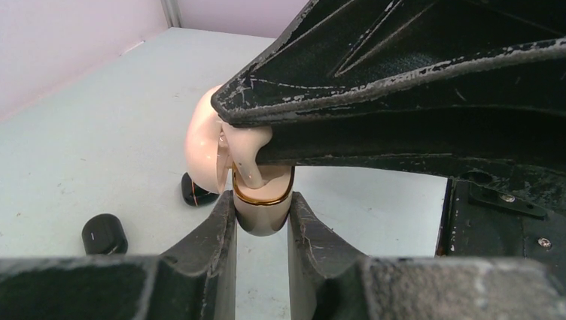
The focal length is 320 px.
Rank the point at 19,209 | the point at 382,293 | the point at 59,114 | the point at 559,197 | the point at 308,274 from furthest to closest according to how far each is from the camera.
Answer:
the point at 59,114 → the point at 19,209 → the point at 559,197 → the point at 308,274 → the point at 382,293

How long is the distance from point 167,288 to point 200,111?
0.264 ft

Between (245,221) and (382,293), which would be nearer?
(382,293)

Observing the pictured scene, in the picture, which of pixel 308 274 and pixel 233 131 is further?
pixel 233 131

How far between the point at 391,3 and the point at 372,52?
0.59 inches

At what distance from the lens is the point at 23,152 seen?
18.87 inches

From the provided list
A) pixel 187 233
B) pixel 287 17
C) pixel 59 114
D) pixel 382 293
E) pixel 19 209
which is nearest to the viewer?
pixel 382 293

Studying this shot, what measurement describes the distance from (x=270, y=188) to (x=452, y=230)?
28.9 cm

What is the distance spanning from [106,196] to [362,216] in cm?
31.2

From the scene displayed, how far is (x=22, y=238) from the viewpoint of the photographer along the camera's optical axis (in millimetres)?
357

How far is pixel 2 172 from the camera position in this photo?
1.462ft

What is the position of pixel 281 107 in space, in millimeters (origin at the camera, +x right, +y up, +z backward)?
(-1, 15, -90)

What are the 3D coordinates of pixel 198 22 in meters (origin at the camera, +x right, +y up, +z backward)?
(-0.227, 0.370, -0.855)

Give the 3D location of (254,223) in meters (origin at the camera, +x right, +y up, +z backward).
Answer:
(-0.011, -0.023, -0.118)

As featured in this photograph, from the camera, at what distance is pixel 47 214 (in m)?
0.38

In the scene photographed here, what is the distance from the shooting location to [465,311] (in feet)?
0.10

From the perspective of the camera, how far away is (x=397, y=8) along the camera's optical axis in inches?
3.50

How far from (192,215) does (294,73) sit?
0.31 metres

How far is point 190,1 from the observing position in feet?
2.71

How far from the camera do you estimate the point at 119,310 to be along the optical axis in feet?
0.11

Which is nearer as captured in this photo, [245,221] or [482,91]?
[482,91]

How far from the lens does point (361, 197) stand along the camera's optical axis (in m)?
0.38

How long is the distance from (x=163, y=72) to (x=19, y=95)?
0.26 m
